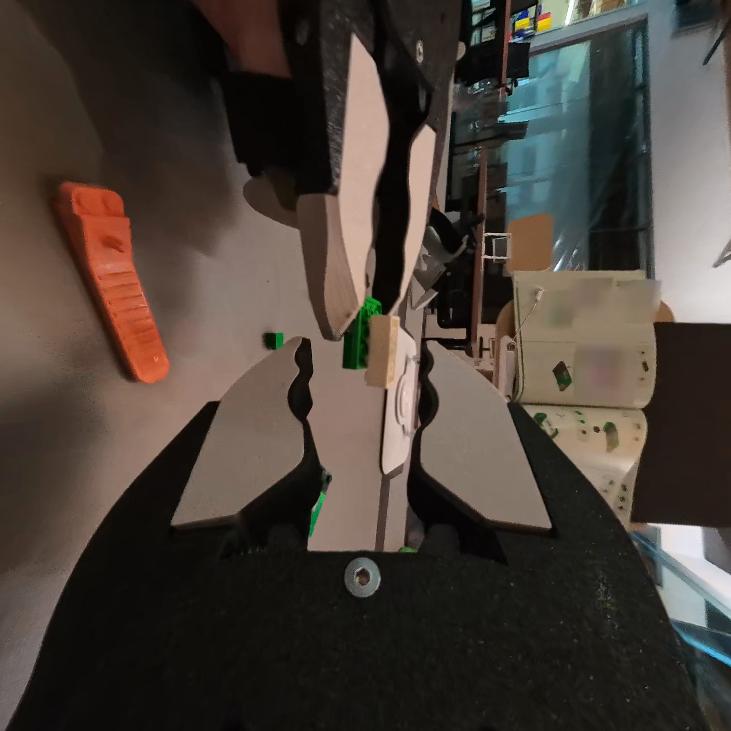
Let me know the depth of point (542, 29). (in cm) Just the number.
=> 412.5
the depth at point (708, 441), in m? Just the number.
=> 0.419
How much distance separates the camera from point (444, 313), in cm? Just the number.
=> 245.7
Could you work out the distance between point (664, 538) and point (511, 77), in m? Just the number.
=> 4.532
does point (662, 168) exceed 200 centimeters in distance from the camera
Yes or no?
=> yes
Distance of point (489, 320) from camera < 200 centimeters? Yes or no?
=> no
